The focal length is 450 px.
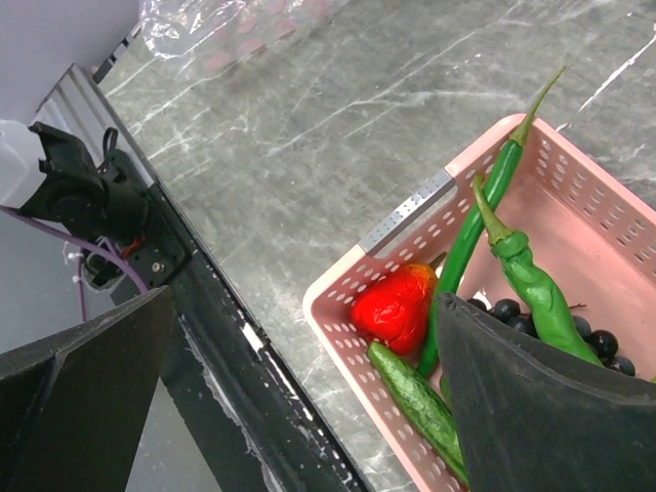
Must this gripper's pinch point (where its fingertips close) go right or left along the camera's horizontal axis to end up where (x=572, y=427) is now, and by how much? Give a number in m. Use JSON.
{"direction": "right", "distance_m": 0.047}

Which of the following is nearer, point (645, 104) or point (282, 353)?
point (645, 104)

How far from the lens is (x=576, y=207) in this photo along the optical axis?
33.1cm

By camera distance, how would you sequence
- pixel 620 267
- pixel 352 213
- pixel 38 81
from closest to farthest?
pixel 620 267, pixel 352 213, pixel 38 81

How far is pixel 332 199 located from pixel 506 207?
15.7cm

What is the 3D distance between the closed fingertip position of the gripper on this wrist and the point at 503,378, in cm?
7.3

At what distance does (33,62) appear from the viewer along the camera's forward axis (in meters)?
0.608

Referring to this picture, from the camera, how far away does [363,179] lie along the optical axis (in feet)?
1.391

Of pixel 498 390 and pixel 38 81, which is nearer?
pixel 498 390

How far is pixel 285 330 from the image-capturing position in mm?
425

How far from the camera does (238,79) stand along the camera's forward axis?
20.17 inches

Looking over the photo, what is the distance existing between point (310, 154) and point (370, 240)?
0.169 metres

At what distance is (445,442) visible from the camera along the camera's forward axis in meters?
0.294

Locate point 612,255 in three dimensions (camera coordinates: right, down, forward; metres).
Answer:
(0.207, 0.007, 0.327)

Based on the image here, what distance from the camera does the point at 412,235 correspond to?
340 millimetres

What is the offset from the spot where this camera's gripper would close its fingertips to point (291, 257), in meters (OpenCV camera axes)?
(-0.027, -0.006, 0.289)

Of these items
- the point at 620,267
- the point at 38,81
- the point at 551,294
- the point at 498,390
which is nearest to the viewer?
the point at 498,390

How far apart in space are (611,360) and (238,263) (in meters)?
0.331

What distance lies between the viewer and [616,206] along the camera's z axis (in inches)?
10.90

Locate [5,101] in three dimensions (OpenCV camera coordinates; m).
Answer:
(-0.467, -0.209, 0.625)

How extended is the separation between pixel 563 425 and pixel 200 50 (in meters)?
0.580

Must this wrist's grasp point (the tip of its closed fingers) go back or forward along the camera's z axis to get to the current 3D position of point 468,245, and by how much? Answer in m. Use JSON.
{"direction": "forward", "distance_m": 0.164}

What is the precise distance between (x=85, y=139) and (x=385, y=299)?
0.500m

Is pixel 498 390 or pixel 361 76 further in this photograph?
pixel 361 76

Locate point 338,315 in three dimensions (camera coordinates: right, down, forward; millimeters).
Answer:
(8, 55, 358)

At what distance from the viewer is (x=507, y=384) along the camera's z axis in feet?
0.303
